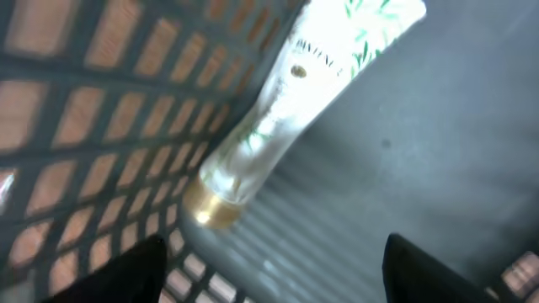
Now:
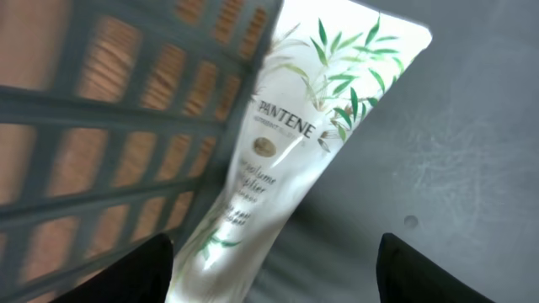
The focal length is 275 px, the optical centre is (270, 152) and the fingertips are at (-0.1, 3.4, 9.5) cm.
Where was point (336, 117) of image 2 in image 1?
[351, 59]
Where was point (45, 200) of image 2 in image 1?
[132, 74]
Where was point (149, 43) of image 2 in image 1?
out of view
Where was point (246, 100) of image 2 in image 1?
[285, 37]
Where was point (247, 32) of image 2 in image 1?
out of view
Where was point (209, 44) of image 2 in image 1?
out of view
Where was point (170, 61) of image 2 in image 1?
out of view
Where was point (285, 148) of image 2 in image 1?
[314, 74]
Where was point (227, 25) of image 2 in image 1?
out of view
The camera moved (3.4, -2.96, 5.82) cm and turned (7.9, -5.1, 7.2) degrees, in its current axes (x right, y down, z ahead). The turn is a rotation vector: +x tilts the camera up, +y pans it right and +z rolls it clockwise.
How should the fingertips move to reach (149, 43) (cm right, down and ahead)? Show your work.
In image 1: out of view, so can't triangulate
Depth by eye ≈ 9.7 cm
Right of the camera = (x - centre x) · depth / focal length = (149 - 270) · 9.7 / 275 = -4.3 cm
Down from the camera = (y - centre y) · depth / focal length = (43 - 152) · 9.7 / 275 = -3.8 cm
Offset = (right, down, depth) - fingertips = (-4.3, -3.8, 9.7) - (-0.1, 3.4, 9.5) = (-4.2, -7.2, 0.2) cm
Would closing now pinch that exact spot? no
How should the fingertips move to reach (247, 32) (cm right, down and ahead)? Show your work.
In image 1: out of view, so can't triangulate
Depth by eye ≈ 13.8 cm
Right of the camera = (x - centre x) · depth / focal length = (247 - 270) · 13.8 / 275 = -1.2 cm
Down from the camera = (y - centre y) · depth / focal length = (32 - 152) · 13.8 / 275 = -6.0 cm
Offset = (right, down, depth) - fingertips = (-1.2, -6.0, 13.8) - (-0.1, 3.4, 9.5) = (-1.1, -9.4, 4.3) cm
Would closing now pinch that exact spot? no
